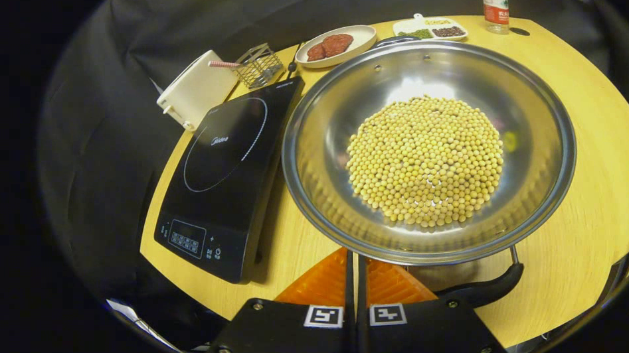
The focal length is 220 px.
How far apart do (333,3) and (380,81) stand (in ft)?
1.567

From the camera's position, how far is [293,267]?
216 mm

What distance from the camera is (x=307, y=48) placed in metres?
0.455

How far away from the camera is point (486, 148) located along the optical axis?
14.7cm

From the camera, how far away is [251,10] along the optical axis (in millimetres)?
468

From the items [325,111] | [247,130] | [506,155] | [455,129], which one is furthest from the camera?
[247,130]

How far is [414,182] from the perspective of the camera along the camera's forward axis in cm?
17.0

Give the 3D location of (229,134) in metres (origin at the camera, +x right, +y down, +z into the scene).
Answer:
(-0.139, -0.073, 0.318)

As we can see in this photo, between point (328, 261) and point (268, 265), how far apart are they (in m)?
0.139

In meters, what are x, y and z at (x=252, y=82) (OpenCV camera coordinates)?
(-0.165, -0.257, 0.467)

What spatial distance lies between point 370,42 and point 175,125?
2.541 feet

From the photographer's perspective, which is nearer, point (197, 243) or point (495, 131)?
point (495, 131)

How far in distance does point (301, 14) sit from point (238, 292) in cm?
76.0

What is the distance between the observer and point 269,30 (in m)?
0.542

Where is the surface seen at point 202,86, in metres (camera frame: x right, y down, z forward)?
(-0.304, -0.251, 0.454)

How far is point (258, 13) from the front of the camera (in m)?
0.479

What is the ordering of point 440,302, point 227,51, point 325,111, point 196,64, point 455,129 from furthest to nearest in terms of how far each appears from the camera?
point 227,51 > point 196,64 > point 325,111 > point 455,129 > point 440,302

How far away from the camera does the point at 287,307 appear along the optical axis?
0.236 feet

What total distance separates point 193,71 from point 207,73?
47 mm

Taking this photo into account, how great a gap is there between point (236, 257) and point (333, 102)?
0.694 ft

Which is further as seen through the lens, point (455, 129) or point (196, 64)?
point (196, 64)

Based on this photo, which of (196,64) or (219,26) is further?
(219,26)

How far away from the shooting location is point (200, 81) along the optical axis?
1.458 ft
